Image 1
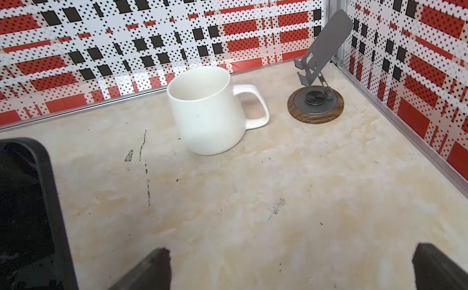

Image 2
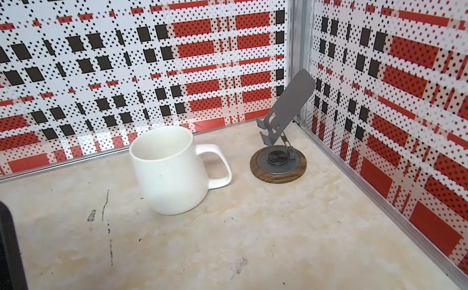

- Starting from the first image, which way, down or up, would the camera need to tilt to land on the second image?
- Up.
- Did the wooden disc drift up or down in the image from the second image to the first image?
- Up.
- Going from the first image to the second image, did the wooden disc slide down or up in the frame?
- Down.
